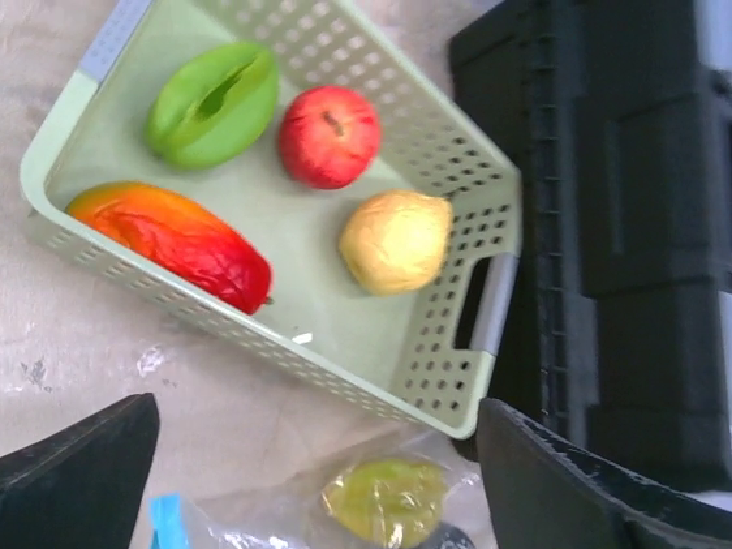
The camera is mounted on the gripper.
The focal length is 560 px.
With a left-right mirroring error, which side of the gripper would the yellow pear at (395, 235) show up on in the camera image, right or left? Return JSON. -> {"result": "left"}
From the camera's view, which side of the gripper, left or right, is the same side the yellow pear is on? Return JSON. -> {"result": "right"}
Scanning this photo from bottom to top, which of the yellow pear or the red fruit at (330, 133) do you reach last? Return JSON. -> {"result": "the red fruit"}
